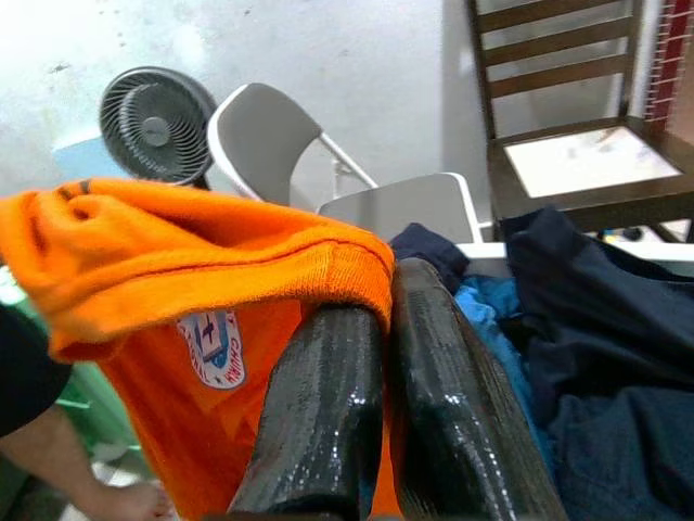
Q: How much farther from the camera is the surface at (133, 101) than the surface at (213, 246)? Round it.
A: 33 inches.
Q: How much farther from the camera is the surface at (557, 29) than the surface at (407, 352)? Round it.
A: 38 inches.
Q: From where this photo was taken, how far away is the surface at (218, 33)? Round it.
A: 45 inches.
